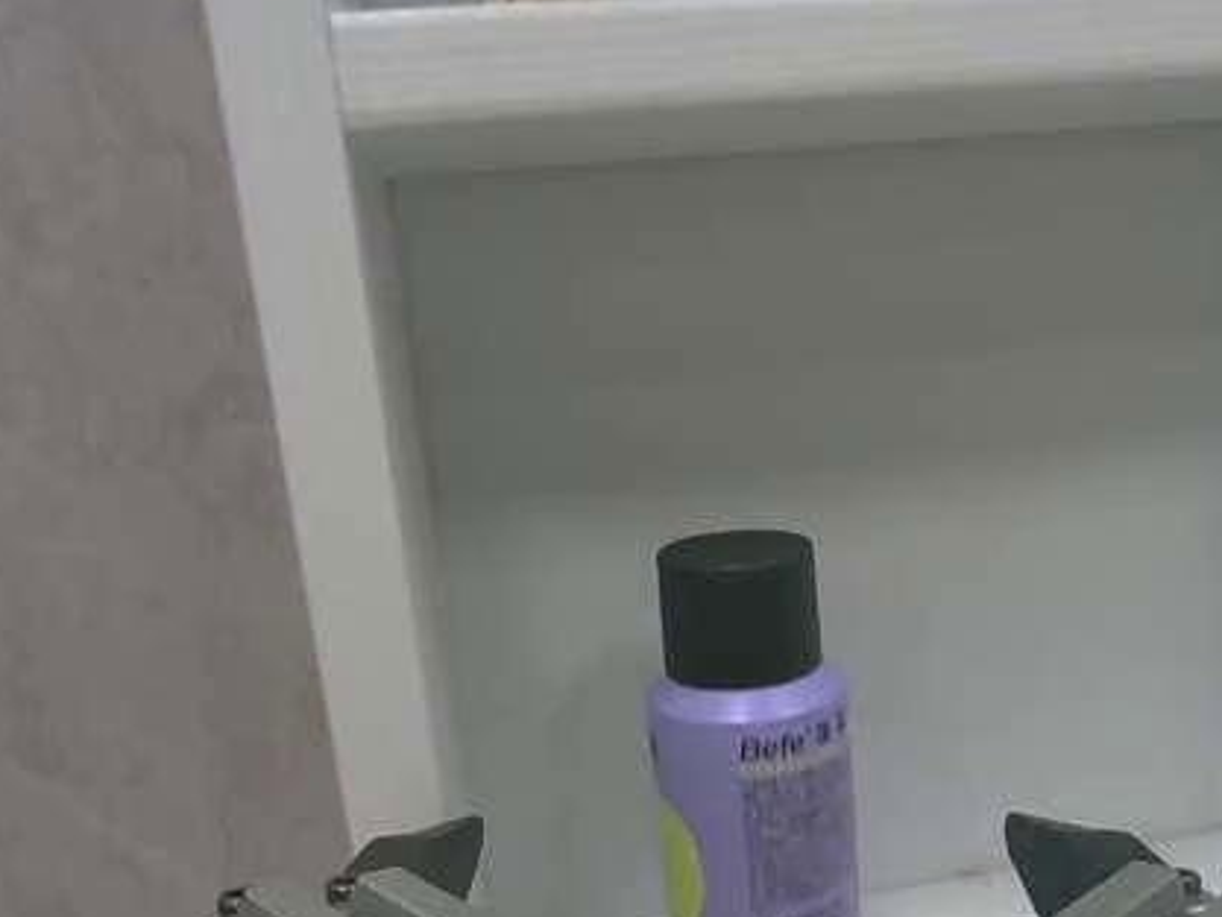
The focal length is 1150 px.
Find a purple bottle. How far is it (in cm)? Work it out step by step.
Location: (751, 751)
Endpoints: (650, 743), (846, 729)
Apparent size = sqrt((846 - 650)**2 + (743 - 729)**2) = 196 px
Real size ~ 4.2 cm
Distance = focal length * real size / apparent size = 1150 * 4.2 / 196 = 24.6 cm
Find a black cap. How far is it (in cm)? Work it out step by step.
Location: (737, 596)
Endpoints: (664, 615), (816, 603)
Apparent size = sqrt((816 - 664)**2 + (615 - 603)**2) = 152 px
Real size ~ 3.2 cm
Distance = focal length * real size / apparent size = 1150 * 3.2 / 152 = 24.2 cm
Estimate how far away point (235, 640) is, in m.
0.295
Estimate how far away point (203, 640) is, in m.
0.294
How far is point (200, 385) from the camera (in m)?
0.279
